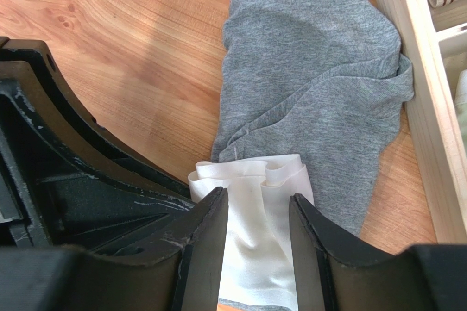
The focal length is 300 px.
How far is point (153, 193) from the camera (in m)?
0.137
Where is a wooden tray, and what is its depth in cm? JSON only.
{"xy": [425, 125], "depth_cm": 12.9}
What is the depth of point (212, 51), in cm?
18.0
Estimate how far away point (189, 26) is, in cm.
18.2
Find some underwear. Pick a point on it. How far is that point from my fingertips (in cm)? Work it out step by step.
Where the fingertips would meet: at (257, 199), depth ≈ 14.9 cm
Underwear: at (313, 76), depth ≈ 15.3 cm
Ahead = object depth − fingertip depth = 15.3 − 14.9 = 0.4 cm
Right of the fingertips ≈ 2.9 cm
Down from the fingertips ≈ -6.3 cm
Total distance = √(ahead² + right² + down²) = √(0.4² + 2.9² + (-6.3)²) = 6.9 cm
